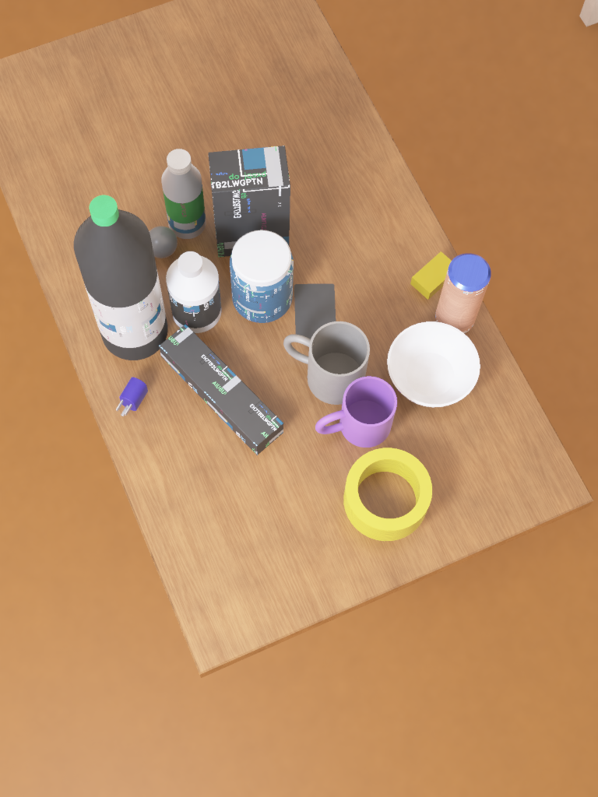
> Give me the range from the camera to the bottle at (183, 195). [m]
1.53m.
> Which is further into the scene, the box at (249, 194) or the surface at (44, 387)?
The surface at (44, 387).
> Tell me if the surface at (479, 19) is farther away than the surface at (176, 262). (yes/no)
Yes.
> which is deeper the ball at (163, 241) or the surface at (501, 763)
The surface at (501, 763).
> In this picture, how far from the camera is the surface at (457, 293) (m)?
1.47m.
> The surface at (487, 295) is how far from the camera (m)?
2.37m.
